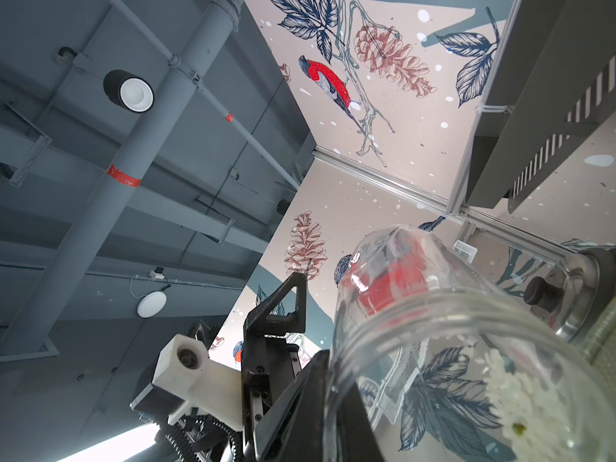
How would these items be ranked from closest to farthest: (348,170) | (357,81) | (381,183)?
(357,81)
(381,183)
(348,170)

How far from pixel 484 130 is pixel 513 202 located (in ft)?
0.405

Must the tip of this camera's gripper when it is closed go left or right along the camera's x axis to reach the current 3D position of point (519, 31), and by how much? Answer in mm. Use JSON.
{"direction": "right", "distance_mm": 207}

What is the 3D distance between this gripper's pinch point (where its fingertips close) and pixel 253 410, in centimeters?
16.9

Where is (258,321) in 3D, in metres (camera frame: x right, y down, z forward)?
(-0.051, 0.089, 0.281)

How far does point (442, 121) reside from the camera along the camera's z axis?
503 millimetres

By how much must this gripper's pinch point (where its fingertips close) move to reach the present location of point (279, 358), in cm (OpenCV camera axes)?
(-3.7, 7.3, 17.8)

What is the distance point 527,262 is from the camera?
67.0 cm

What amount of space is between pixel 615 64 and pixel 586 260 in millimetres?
371

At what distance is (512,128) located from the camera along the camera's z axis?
0.205 meters

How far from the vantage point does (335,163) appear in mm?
953

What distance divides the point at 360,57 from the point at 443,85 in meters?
0.167

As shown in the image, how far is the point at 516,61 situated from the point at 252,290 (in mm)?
926

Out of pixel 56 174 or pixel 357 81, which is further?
pixel 56 174

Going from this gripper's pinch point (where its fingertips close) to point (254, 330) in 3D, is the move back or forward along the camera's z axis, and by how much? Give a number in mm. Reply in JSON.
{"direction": "forward", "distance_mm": 189}

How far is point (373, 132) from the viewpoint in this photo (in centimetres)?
69.2

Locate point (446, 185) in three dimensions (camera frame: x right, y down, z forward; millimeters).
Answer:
(390, -119, 692)

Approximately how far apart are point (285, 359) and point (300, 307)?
0.050m

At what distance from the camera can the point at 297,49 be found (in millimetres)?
590

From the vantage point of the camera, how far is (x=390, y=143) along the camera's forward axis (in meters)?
0.685

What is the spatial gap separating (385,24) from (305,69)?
272mm

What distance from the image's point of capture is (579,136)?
18.7 cm

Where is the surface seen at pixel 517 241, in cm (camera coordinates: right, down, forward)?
(58.6, 2.7, 67.4)

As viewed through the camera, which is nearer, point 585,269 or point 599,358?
point 599,358

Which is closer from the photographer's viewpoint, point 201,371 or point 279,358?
point 201,371

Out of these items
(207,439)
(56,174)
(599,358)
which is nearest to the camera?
(599,358)

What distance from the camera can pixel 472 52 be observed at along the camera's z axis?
354 millimetres
